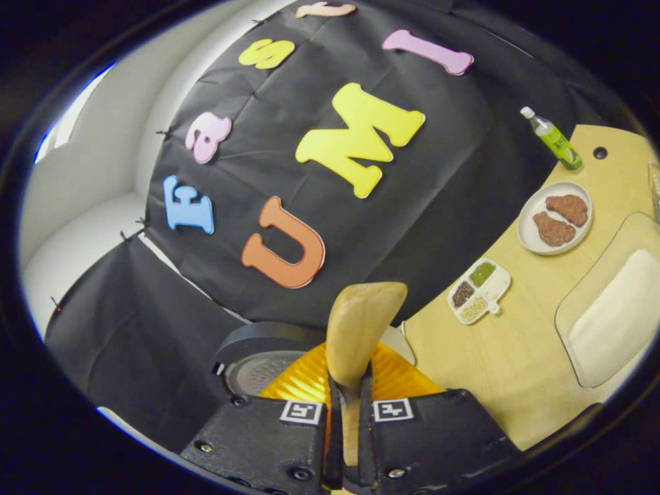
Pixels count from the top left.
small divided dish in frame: yes
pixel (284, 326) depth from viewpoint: 23.1 centimetres
